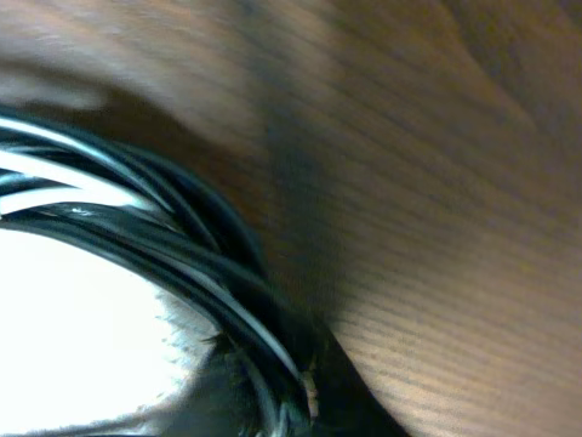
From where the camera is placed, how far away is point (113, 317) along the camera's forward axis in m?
0.089

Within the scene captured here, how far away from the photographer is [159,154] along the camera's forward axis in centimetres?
8.2

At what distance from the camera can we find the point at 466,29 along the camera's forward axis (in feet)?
0.292

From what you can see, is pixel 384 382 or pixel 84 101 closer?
pixel 84 101

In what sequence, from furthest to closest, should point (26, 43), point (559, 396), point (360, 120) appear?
point (559, 396)
point (360, 120)
point (26, 43)

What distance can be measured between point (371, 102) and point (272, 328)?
55 mm

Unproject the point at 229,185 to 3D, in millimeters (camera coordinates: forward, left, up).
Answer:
(88, 14, 8)

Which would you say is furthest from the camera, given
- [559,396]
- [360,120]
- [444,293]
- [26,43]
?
[559,396]

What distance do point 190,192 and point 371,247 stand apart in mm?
48

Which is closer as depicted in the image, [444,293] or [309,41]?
[309,41]

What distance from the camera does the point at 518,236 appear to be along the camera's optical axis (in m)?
0.111

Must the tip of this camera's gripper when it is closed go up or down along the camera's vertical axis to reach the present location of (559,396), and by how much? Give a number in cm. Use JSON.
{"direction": "down", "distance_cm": 2.5}

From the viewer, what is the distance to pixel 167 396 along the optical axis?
0.099 m

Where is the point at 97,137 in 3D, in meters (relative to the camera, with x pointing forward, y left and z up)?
(0.075, 0.038, 0.016)

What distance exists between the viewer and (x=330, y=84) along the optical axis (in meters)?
0.086

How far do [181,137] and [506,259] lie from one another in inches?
3.66

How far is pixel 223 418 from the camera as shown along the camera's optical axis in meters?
0.057

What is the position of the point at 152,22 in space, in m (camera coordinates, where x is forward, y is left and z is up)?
(0.074, 0.027, 0.038)

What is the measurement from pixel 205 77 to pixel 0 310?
0.224 ft

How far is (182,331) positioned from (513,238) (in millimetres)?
91

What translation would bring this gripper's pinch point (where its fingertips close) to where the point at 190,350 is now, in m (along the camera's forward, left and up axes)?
(0.001, 0.018, 0.002)

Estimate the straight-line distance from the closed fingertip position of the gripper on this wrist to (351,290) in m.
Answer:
0.029

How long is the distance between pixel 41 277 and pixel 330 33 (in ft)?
0.267

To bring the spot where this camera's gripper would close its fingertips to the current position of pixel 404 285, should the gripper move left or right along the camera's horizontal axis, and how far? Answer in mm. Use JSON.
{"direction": "right", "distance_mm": 37}

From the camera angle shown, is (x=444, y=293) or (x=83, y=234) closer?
(x=83, y=234)

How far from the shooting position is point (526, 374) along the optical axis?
0.131 metres

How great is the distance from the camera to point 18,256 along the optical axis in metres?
0.080
